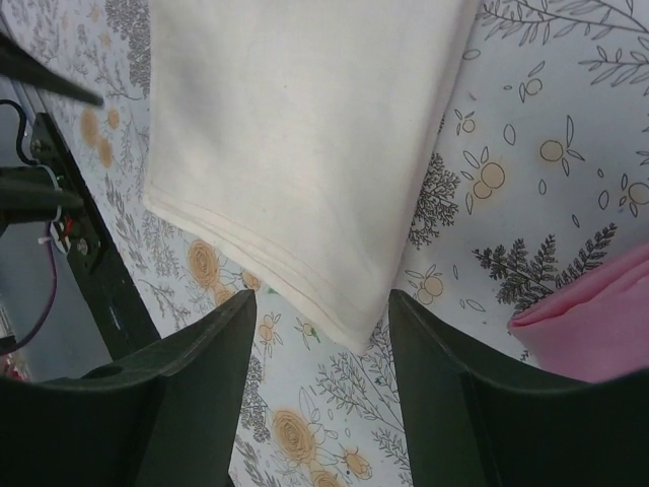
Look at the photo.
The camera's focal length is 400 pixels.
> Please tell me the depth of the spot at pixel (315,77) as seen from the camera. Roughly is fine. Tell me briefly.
220mm.
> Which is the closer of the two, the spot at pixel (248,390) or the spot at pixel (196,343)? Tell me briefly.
Should be the spot at pixel (196,343).
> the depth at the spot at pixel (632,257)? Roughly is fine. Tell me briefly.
137mm.
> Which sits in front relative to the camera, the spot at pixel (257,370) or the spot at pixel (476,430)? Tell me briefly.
Should be the spot at pixel (476,430).
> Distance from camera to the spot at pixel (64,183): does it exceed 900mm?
Nope
